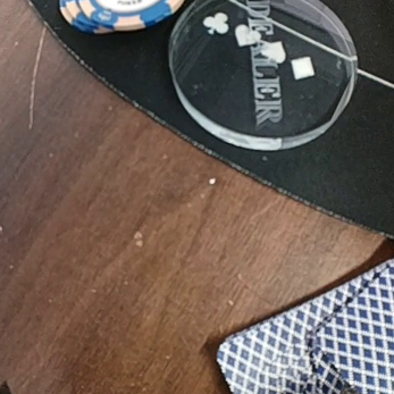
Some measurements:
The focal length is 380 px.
Is pixel [156, 115] nearer to the camera than pixel [375, 345], or the other way round? -> Pixel [375, 345].
What is the distance between the camera and pixel [276, 372]? Roughly is fine. -> 10 cm.
What's the camera's distance to pixel [76, 116]? Roughly is fine. -> 13 cm.
Is pixel [217, 24] further away from the camera than pixel [333, 393]? Return a boolean. -> True
Depth of pixel [7, 11] from the viewer? Roughly is fine. -> 14 cm.
Measure pixel [276, 372] to pixel [333, 393], straight line. Roughly is fine. -> 2 cm.
